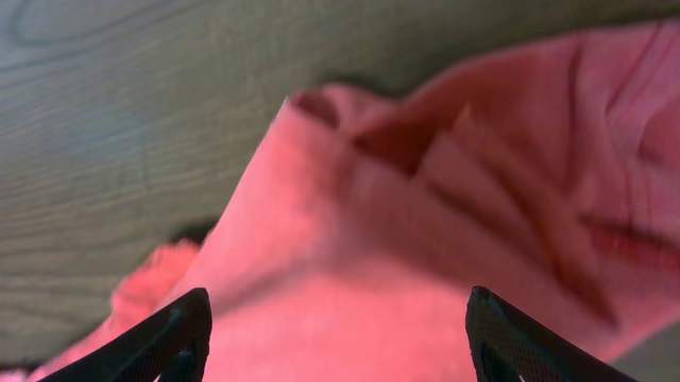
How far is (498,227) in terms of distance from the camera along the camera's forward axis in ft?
0.51

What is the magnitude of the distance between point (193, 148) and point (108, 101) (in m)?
0.09

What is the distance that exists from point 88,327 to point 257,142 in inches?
7.07

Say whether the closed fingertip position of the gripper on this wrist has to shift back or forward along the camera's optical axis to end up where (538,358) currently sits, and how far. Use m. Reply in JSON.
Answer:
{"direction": "back", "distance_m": 0.031}

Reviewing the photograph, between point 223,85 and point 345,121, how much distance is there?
8.8 cm

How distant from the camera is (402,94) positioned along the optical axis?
0.18 m

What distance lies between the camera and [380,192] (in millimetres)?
171

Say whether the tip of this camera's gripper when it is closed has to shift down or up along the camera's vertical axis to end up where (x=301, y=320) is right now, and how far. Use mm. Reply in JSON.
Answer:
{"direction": "down", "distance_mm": 36}

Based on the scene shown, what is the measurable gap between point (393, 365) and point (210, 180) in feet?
0.48

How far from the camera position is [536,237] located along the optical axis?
152 mm

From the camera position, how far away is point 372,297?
17.2cm

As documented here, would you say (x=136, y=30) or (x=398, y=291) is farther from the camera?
(x=136, y=30)

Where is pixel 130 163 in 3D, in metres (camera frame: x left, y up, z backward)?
(0.141, 0.018, -0.234)

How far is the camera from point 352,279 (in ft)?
0.57

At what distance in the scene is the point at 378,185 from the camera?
17.1 centimetres

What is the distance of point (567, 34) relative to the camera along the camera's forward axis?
156mm

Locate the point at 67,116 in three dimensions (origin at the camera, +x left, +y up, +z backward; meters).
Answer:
(0.203, 0.055, -0.257)

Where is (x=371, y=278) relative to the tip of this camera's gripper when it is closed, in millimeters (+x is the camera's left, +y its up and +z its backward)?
(-17, -9, -76)

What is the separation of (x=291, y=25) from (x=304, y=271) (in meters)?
0.14

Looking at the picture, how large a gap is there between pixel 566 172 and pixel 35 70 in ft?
1.22

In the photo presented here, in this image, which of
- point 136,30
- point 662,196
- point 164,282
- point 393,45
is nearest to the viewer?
point 662,196

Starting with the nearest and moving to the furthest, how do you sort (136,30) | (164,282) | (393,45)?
(393,45), (164,282), (136,30)

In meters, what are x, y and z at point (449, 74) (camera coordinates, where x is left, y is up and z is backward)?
(-0.055, 0.056, -0.168)

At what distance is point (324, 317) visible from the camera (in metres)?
0.18

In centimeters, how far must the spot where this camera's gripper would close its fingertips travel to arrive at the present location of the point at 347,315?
8.8

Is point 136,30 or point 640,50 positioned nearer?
point 640,50

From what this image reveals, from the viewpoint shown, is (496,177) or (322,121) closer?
(496,177)
